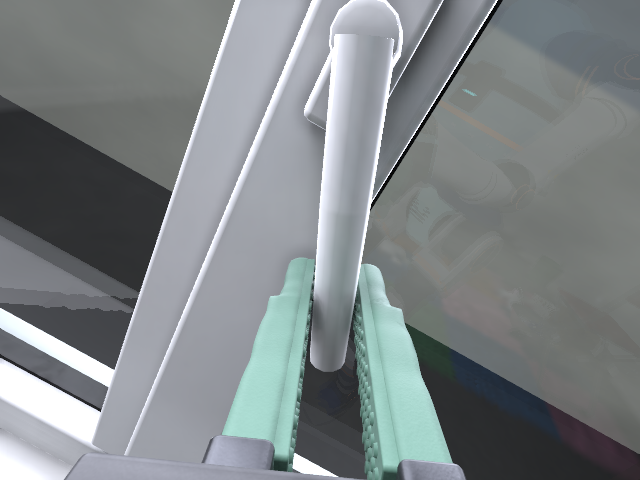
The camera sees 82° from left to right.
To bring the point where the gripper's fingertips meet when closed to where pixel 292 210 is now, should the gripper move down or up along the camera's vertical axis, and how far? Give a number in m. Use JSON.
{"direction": "up", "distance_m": 0.031}

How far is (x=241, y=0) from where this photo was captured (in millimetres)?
165

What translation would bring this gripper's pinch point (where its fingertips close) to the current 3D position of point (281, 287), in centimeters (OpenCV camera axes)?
(-2.7, 0.8, 2.8)

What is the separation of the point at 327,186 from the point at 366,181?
0.49 inches

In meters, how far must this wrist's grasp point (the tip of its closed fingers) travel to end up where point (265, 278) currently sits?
0.04

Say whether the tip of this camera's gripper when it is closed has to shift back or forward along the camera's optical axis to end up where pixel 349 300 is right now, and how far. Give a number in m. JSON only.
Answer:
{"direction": "back", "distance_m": 0.032}

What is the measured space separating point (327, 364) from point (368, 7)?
123mm

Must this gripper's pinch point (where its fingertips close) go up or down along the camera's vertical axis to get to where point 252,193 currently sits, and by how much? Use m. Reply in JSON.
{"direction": "up", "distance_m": 0.040}

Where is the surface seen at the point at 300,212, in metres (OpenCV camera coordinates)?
(-0.009, -0.013, 0.176)

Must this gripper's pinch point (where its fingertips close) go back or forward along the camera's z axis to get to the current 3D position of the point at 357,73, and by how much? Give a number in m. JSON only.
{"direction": "back", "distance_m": 0.067}

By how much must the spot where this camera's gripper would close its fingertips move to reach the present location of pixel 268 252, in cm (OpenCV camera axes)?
(-3.3, -1.1, 2.1)

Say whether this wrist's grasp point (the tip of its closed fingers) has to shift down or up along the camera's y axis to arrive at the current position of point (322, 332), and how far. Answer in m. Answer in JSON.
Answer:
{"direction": "down", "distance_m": 0.018}

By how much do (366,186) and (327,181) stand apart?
1.2 cm

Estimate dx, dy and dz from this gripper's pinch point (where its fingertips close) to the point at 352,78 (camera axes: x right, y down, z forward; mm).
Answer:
(3, -62, -66)

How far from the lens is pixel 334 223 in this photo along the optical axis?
120 millimetres

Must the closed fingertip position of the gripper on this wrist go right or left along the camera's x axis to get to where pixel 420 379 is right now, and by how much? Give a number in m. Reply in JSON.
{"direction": "right", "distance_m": 0.020}

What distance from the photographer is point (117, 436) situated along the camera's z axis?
0.32m

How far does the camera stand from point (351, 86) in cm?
10.2

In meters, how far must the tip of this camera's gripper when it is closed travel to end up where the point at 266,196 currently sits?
0.05

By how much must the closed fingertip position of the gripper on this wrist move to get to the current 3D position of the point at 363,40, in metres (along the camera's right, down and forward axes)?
(0.005, -0.070, -0.070)
